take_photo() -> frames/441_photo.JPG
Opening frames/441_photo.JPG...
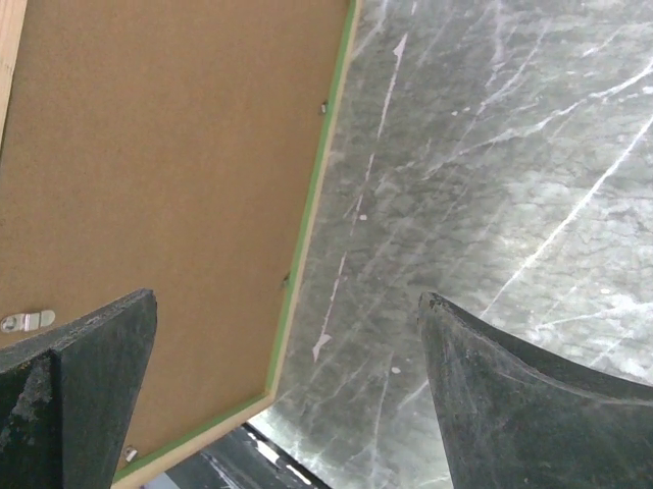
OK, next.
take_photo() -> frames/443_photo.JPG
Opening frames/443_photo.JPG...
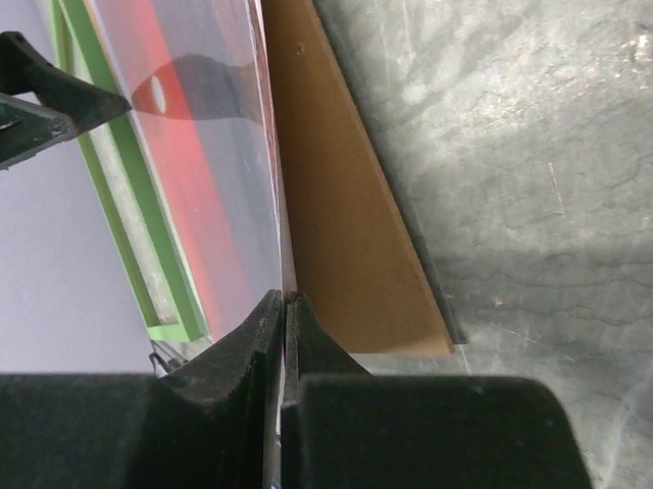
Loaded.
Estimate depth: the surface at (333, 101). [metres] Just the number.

0.149

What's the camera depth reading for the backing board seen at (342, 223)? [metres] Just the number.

0.169

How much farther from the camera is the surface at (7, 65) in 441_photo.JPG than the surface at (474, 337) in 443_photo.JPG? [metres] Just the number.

0.029

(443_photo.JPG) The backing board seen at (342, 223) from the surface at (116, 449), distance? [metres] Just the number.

0.142

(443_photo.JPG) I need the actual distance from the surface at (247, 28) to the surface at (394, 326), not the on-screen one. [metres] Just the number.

0.134

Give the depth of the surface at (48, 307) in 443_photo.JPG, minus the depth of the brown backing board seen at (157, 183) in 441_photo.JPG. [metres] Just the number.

0.506

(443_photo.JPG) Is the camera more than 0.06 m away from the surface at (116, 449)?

No

